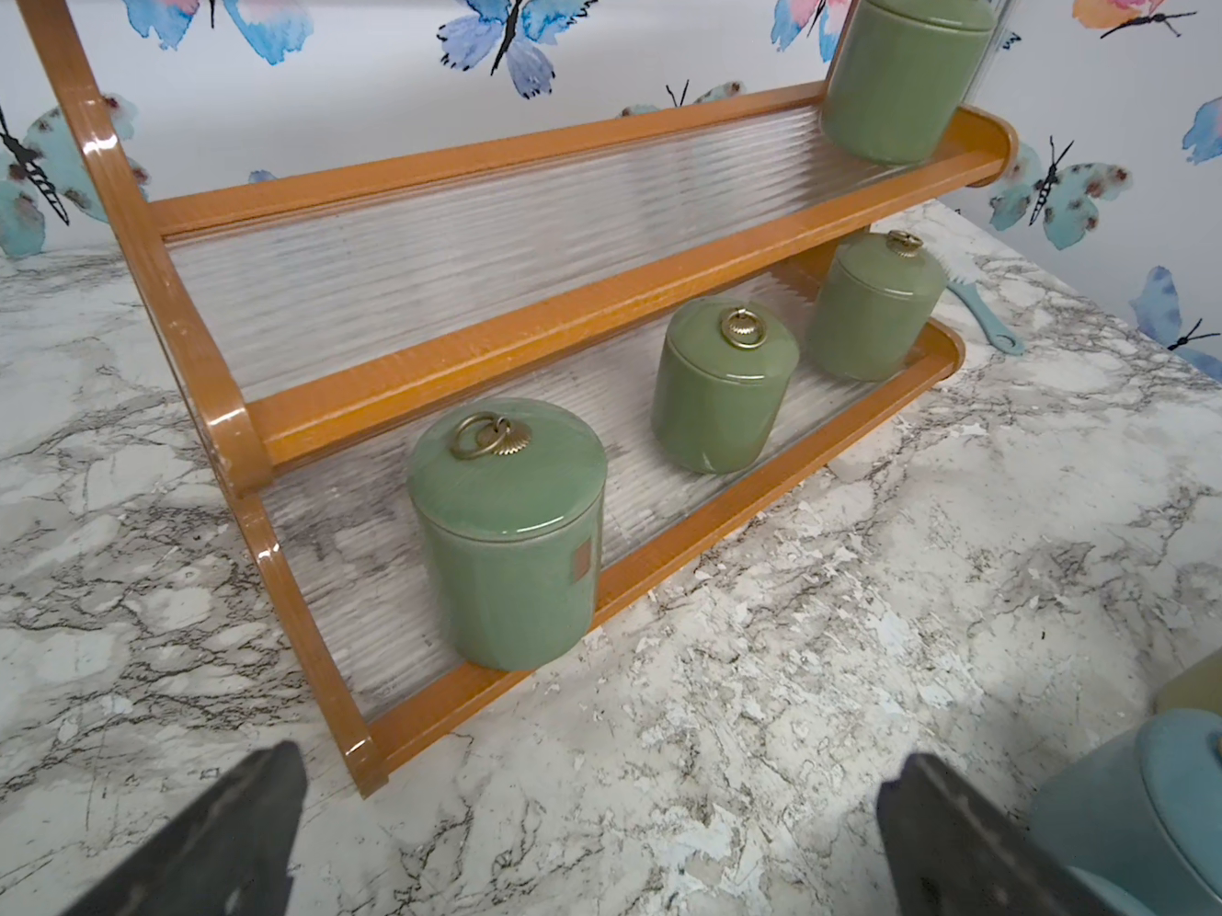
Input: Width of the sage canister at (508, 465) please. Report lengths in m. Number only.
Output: 0.068
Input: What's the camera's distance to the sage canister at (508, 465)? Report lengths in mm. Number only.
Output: 237
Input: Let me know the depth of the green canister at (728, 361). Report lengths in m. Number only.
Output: 0.326
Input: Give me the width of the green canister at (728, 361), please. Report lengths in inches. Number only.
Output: 2.7
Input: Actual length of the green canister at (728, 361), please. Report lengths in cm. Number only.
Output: 9.6
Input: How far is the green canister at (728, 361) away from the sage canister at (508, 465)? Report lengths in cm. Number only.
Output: 14.5
